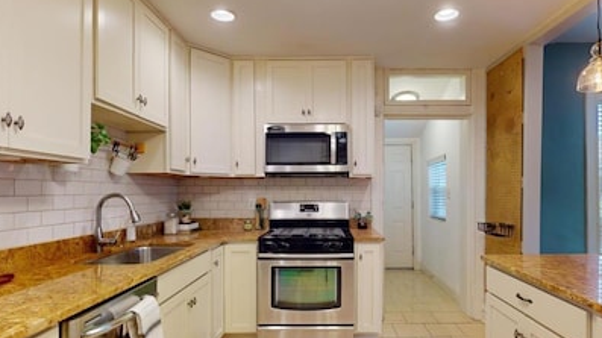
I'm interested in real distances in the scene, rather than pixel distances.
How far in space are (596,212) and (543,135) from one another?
0.78m

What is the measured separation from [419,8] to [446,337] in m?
2.61

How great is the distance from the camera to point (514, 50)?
9.89 feet

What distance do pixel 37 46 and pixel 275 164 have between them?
6.37 ft

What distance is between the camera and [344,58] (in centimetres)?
327

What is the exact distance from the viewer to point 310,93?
3.29 m

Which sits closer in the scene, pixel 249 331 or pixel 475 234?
pixel 249 331

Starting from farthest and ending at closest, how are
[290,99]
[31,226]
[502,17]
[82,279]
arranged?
1. [290,99]
2. [502,17]
3. [31,226]
4. [82,279]

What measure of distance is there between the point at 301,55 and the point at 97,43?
1.74m

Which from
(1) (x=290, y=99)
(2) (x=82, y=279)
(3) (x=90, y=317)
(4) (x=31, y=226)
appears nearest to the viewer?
(3) (x=90, y=317)

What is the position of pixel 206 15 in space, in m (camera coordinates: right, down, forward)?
(-0.62, -1.02, 2.62)

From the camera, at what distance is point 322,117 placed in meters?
3.26

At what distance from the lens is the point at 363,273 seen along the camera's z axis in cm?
288

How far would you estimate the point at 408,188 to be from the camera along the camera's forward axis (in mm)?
5983

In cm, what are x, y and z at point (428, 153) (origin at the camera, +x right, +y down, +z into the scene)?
(194, -21, 540)

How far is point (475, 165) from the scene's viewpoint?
3.53 metres

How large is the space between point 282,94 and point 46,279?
2268 mm

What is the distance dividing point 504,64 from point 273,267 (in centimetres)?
267

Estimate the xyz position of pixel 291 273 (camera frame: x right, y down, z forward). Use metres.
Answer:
(-0.06, 0.83, 2.86)

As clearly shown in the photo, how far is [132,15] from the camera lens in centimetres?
226

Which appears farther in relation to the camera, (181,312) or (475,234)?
(475,234)

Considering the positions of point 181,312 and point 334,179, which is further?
point 334,179

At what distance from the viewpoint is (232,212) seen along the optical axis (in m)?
3.57
